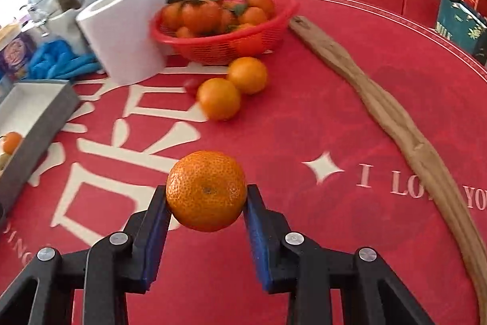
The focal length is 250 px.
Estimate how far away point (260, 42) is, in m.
0.221
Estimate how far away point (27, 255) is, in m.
0.165
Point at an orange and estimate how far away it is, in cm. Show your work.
Position in the image: (205, 184)
Edge pixels: (165, 191), (246, 191)
Span in the image = 246 - 165 = 81 px
Physical span ≈ 3.5 cm
Distance from the camera = focal length · physical span / span in the image = 250 · 3.5 / 81 = 10.8 cm
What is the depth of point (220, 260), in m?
0.138
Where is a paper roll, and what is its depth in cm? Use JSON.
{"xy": [114, 25], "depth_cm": 22.8}
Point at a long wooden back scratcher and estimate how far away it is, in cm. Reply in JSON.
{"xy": [385, 110], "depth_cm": 16.3}
